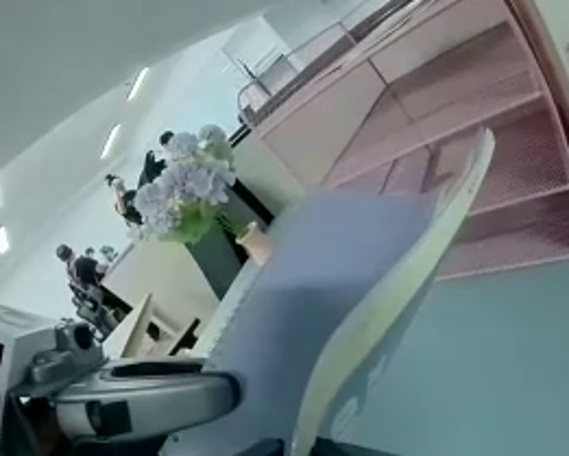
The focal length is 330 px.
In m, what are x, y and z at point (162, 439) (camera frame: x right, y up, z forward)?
(-0.071, -0.118, 0.157)

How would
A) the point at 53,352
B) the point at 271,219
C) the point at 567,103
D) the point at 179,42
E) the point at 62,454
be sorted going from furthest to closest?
the point at 179,42
the point at 271,219
the point at 567,103
the point at 53,352
the point at 62,454

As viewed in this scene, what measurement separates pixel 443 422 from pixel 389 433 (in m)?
0.052

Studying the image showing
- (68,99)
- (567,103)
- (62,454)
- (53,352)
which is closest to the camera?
(62,454)

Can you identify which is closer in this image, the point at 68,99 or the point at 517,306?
the point at 517,306

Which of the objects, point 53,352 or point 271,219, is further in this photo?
point 271,219

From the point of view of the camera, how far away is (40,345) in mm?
173

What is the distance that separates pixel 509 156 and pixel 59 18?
3.399 m

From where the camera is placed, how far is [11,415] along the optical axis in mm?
136

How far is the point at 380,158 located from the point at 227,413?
0.834ft

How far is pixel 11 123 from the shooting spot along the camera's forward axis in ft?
7.042

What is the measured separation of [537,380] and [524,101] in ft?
0.665

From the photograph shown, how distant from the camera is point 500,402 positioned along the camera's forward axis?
0.654 feet

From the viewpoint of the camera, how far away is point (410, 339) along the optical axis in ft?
1.034

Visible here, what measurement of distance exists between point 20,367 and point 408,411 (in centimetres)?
29.6

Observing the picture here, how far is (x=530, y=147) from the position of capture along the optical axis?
0.267 meters

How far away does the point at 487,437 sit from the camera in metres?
0.186

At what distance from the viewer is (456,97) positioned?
0.287m

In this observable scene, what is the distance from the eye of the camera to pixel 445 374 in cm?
25.5

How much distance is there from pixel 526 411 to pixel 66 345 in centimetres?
32.9

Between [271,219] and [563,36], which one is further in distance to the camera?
[271,219]

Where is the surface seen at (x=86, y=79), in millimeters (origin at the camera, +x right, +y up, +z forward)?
(-1744, 1350, 2629)

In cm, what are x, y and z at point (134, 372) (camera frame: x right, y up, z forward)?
(-11.1, -10.1, 21.3)
